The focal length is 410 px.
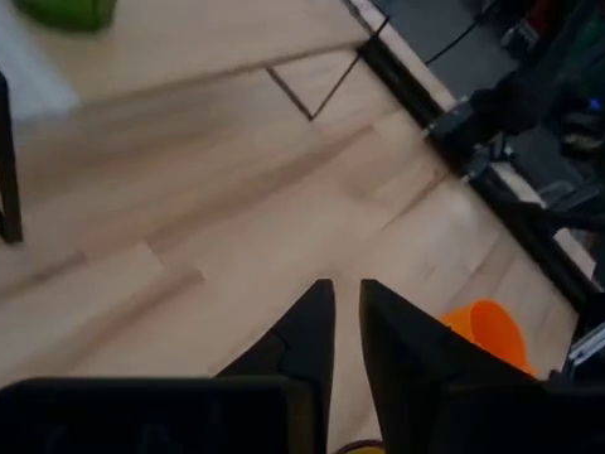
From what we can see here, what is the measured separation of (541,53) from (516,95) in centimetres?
6.8

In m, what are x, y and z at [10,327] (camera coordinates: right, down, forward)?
(-0.216, 0.074, 0.304)

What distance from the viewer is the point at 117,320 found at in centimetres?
34.1

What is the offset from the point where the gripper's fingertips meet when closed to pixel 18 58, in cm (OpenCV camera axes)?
(-18.3, -12.1, 13.8)

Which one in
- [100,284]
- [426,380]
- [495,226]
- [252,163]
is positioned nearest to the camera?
[426,380]

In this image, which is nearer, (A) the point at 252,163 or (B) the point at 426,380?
(B) the point at 426,380

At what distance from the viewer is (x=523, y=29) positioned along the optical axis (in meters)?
3.626

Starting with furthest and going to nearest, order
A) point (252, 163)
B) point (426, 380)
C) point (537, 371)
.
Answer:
point (537, 371)
point (252, 163)
point (426, 380)

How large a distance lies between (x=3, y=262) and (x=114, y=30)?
0.197 m

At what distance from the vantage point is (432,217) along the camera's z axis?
0.621 meters

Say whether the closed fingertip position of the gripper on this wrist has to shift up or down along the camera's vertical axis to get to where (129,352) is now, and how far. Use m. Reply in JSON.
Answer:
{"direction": "down", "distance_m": 0.082}

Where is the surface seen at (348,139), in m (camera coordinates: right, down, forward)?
(0.069, -0.131, 0.609)

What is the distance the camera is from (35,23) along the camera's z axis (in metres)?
0.265

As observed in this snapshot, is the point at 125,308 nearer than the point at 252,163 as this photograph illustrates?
Yes

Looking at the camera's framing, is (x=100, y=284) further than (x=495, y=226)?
No

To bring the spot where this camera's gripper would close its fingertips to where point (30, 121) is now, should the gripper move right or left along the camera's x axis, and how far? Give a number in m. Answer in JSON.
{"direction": "left", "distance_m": 0.170}

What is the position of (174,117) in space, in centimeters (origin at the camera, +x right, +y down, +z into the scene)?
(-14.6, -12.5, 47.1)

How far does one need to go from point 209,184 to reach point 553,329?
1.898ft

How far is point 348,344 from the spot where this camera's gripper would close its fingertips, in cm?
35.0

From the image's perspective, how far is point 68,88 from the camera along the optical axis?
0.836 ft

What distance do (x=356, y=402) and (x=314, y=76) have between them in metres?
0.477

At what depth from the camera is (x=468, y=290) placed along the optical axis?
581mm

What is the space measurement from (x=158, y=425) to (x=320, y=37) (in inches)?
17.66

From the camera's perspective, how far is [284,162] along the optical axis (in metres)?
0.522

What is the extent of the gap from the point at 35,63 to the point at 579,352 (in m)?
0.761

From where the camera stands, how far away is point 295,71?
0.626m

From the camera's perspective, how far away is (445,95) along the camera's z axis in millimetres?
828
